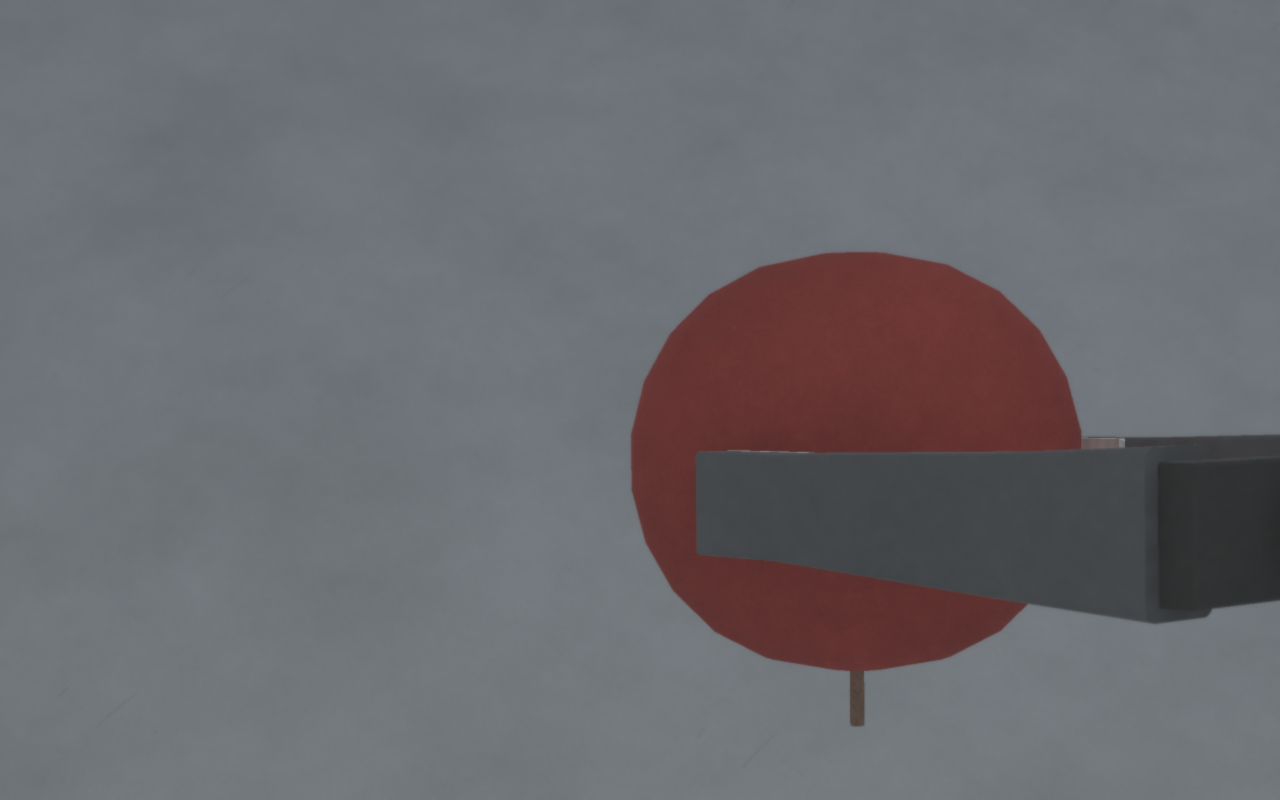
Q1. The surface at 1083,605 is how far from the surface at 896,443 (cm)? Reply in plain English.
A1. Around 8.2 centimetres.

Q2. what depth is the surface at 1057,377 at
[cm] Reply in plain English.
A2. 43.8 centimetres from the camera.

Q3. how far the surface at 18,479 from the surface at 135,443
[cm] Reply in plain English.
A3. About 3.7 centimetres, straight-line.

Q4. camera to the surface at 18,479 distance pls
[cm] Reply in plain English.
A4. It's roughly 79.9 centimetres from the lens.

